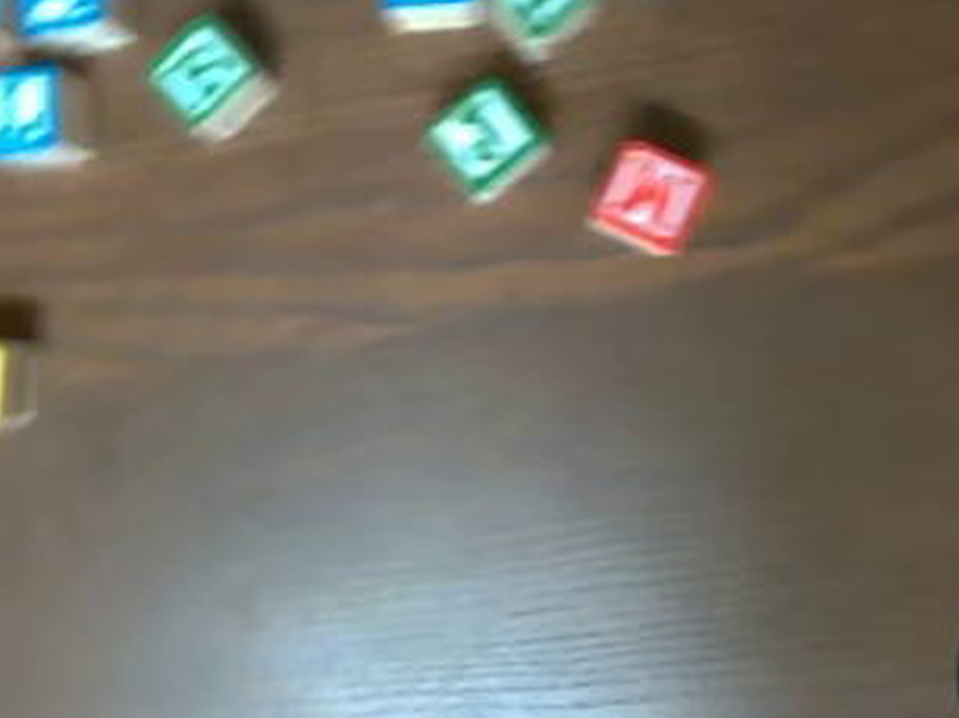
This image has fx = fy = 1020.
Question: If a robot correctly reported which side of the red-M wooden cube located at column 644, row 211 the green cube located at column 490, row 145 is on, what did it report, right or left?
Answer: left

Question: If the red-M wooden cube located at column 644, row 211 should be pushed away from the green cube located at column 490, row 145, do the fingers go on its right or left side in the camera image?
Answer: left

